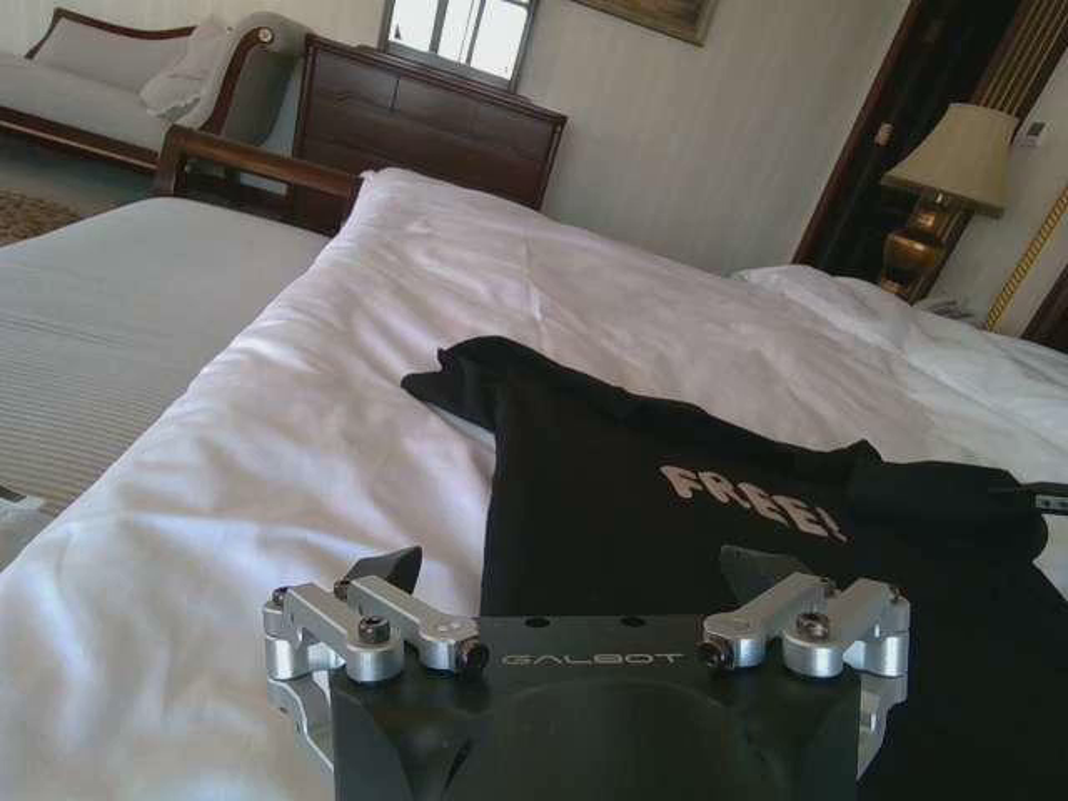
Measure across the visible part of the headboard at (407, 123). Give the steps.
Real size ≈ 112.9 cm
Edges: (303, 93), (551, 166)
Size in pixels = √((551 - 303)² + (166 - 93)²) = 259 px
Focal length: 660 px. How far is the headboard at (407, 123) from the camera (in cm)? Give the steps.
Distance = focal length · real size / size in pixels = 660 · 112.9 / 259 = 287.7 cm
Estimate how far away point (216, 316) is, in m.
0.995
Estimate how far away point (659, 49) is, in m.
3.313
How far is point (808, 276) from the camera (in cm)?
185.7
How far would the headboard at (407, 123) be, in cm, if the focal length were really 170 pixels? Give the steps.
Distance = focal length · real size / size in pixels = 170 · 112.9 / 259 = 74.1 cm
